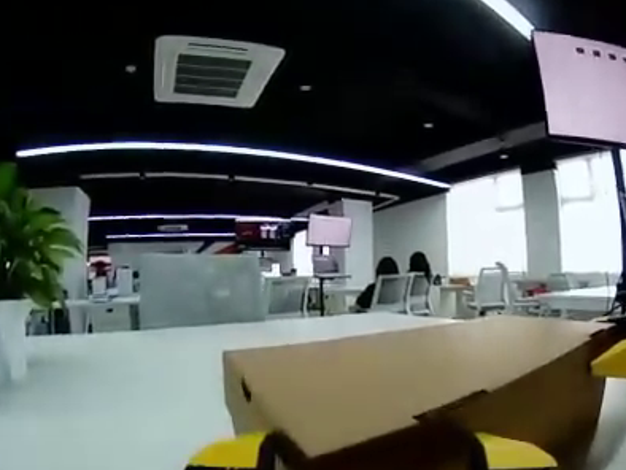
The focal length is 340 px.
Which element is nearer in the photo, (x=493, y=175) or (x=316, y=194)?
(x=493, y=175)

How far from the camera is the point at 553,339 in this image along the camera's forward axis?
172 millimetres

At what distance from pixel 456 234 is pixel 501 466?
19.812 ft

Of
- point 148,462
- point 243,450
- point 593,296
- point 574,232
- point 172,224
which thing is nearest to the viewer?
point 243,450

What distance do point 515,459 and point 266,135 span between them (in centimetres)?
441.5

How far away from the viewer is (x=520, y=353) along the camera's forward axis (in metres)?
0.15

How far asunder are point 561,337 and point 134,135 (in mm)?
4238

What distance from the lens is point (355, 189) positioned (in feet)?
19.61

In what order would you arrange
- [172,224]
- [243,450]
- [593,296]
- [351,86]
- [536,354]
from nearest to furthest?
[243,450]
[536,354]
[593,296]
[351,86]
[172,224]

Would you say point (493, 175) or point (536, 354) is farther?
point (493, 175)

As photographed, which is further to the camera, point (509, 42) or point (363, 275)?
point (363, 275)

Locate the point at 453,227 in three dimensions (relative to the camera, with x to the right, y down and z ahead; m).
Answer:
(2.495, -0.181, 5.629)

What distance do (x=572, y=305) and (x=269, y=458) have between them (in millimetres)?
2276

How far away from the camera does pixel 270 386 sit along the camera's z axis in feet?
0.45

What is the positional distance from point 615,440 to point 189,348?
0.72m

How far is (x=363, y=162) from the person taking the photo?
5026 millimetres

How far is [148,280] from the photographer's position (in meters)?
1.04

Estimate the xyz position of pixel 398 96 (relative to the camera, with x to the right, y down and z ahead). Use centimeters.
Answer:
(86.6, -156.2, 338.8)

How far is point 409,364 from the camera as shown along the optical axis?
15.2 centimetres

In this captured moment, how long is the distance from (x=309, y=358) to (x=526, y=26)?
254.5 cm

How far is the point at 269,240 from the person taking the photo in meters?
3.75

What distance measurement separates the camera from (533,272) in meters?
4.33

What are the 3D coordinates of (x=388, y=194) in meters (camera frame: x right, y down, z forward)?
(1.349, -0.756, 5.964)
